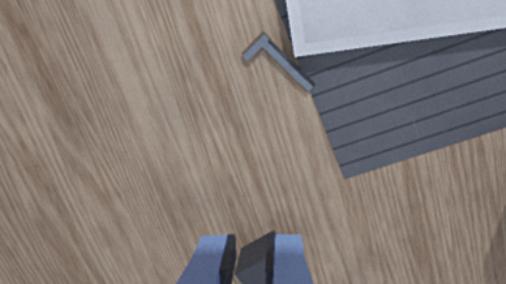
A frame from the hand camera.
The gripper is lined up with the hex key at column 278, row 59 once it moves 3 millimeters to the right and 14 millimeters up.
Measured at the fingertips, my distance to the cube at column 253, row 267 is 238 millimeters.
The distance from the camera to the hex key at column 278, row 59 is 295 millimeters.
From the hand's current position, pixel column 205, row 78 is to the left.
